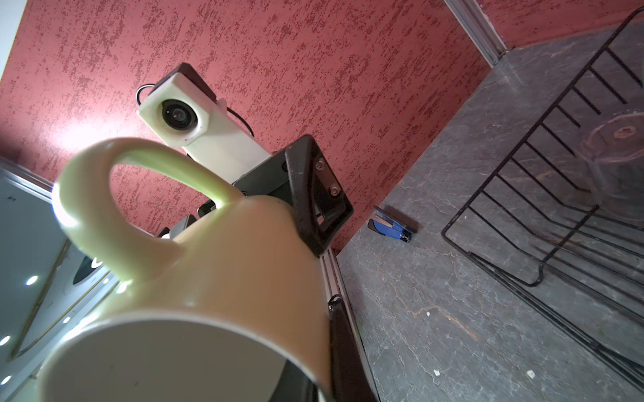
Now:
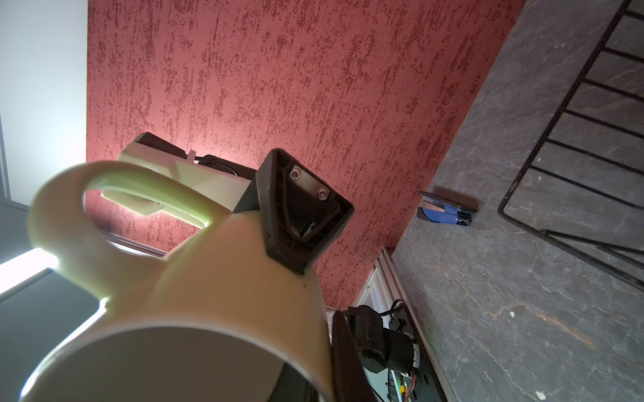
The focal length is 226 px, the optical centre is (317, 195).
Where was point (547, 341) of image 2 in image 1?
[448, 334]
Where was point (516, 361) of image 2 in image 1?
[424, 348]
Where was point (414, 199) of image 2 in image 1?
[366, 212]
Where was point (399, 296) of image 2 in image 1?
[338, 292]
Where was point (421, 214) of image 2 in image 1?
[371, 225]
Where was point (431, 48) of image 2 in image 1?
[409, 90]
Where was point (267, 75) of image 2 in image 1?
[263, 56]
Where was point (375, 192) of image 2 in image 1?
hidden
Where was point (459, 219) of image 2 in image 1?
[402, 235]
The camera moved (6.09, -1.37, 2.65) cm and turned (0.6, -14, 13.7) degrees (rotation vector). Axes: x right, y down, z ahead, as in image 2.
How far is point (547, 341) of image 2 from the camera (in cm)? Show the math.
Match in image 1: (448, 334)
Lens distortion: small, but non-square pixels can throw off triangulation
Estimated depth ≈ 25.6 cm
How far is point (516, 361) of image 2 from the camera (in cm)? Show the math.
Match in image 1: (424, 348)
Lens distortion: small, but non-square pixels can throw off triangulation
Estimated depth ≈ 27.9 cm
